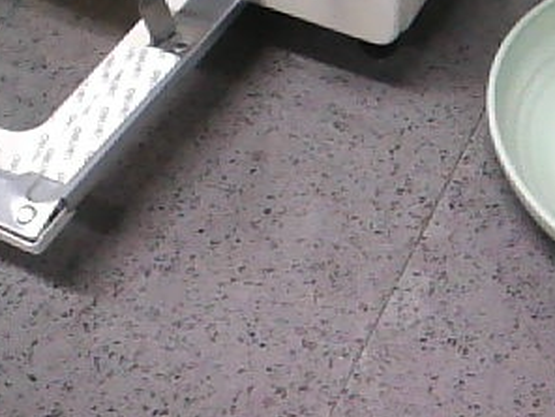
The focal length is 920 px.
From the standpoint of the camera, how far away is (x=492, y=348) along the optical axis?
0.333 metres

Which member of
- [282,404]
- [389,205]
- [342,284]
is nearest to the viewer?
[282,404]

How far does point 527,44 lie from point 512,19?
5.0 centimetres

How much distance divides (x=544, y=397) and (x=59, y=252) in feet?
0.630

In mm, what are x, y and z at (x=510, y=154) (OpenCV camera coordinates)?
(95, -22, 373)

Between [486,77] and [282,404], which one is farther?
[486,77]

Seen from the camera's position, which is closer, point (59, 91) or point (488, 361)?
point (488, 361)

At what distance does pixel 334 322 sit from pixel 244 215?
6.3cm

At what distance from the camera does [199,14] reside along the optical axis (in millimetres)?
393

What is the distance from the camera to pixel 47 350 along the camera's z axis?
0.339 metres

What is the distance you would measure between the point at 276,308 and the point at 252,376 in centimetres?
3.0

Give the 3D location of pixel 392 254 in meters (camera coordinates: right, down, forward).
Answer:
(0.046, 0.018, 0.362)

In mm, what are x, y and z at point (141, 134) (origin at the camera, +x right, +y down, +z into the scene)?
(-58, -31, 407)

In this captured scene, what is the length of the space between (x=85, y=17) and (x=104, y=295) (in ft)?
0.525

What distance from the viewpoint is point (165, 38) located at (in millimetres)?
385

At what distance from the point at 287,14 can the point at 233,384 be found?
17.0cm

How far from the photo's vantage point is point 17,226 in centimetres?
33.1

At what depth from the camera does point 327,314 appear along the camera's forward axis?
1.132 feet

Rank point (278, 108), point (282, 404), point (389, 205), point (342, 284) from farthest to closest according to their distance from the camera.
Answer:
point (278, 108), point (389, 205), point (342, 284), point (282, 404)

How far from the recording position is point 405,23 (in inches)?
15.70

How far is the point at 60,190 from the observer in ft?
1.103

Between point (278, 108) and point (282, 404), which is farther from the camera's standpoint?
point (278, 108)

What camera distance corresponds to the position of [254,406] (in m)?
0.321
